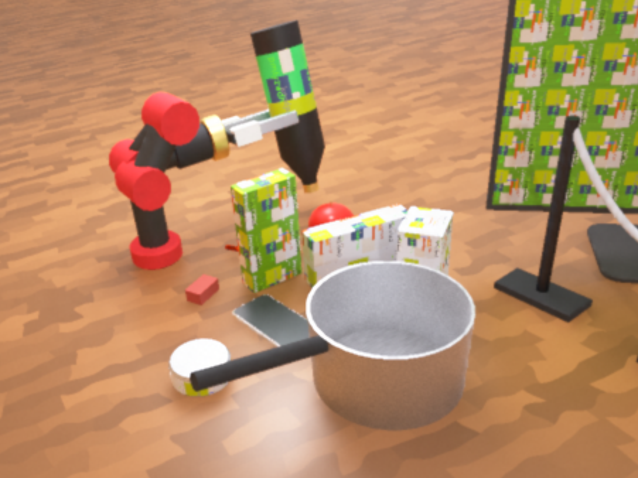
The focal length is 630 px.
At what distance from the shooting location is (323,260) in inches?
39.21

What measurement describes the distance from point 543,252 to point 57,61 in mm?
2203

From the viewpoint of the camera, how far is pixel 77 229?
1.24 meters

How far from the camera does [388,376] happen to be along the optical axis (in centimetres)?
71.9

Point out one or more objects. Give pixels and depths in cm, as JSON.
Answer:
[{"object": "pot", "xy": [379, 327], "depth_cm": 92.6}, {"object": "can", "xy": [193, 361], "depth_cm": 82.9}, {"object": "box", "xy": [268, 229], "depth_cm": 98.7}]

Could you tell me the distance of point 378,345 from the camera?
895 mm

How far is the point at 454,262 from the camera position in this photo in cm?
108.0

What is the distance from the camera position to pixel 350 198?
1.30 m

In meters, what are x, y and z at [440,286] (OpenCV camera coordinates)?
(0.157, 0.063, 0.853)

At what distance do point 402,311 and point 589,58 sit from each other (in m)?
0.43

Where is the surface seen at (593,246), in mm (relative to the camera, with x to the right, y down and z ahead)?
(439, 14, 1089)

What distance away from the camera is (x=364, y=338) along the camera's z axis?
0.91m

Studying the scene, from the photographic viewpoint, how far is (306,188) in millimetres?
1243

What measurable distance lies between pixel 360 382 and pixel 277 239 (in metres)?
0.34
